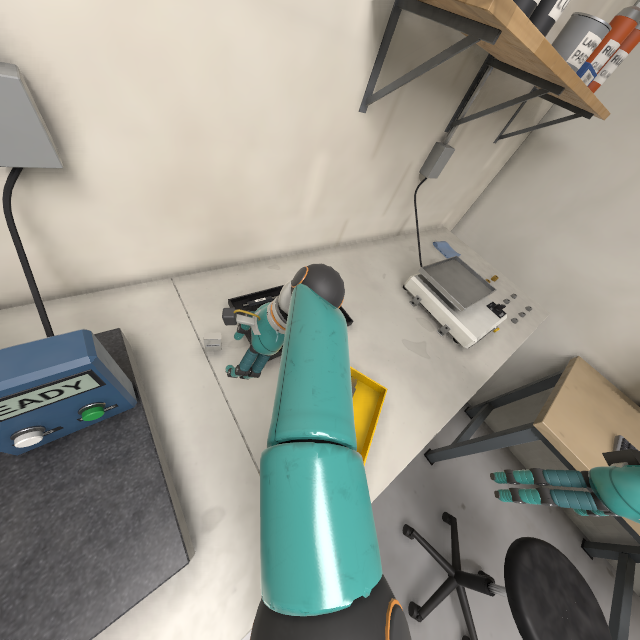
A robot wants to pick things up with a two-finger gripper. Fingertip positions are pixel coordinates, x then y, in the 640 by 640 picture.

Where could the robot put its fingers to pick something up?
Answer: [[197, 342], [228, 344]]

